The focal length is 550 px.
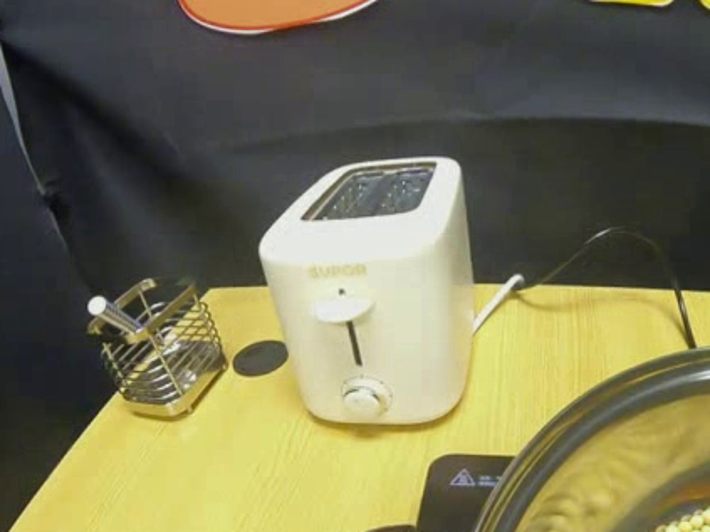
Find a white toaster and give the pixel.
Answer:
[368, 282]

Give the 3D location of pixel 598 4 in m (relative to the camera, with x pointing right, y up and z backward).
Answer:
(0.228, 0.327, -0.455)

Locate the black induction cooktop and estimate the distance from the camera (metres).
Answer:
(459,484), 0.247 metres

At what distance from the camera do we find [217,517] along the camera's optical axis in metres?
0.300

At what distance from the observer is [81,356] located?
668mm

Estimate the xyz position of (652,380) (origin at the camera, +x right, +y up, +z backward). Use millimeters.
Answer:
(103, -41, -162)

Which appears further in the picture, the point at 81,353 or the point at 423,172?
the point at 81,353

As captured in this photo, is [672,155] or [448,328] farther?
[672,155]

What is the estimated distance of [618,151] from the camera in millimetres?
512

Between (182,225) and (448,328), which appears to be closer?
(448,328)

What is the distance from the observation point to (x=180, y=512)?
1.009ft

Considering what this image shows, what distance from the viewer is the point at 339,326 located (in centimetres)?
32.1

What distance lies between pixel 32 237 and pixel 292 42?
406 mm

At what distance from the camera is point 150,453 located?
0.368 metres

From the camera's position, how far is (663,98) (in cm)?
47.6

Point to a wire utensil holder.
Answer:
[161, 346]

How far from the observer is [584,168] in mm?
529

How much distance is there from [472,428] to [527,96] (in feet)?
1.266

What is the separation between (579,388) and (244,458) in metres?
0.254

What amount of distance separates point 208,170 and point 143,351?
30.3 centimetres
